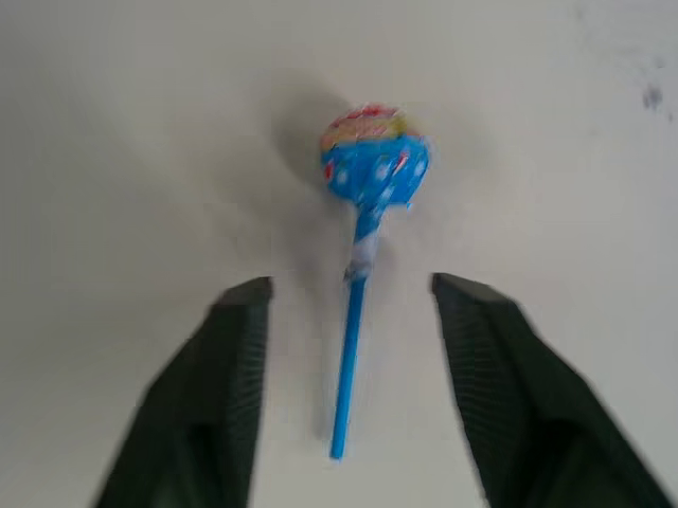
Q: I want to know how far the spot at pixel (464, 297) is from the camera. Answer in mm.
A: 84 mm
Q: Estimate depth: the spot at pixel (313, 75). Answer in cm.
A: 12.8 cm
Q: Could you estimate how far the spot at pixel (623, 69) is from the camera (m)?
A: 0.152 m
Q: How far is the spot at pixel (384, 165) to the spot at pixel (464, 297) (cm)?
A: 4.4 cm
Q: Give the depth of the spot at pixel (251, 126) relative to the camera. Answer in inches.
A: 4.9 in
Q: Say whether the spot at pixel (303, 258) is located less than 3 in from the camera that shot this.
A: no
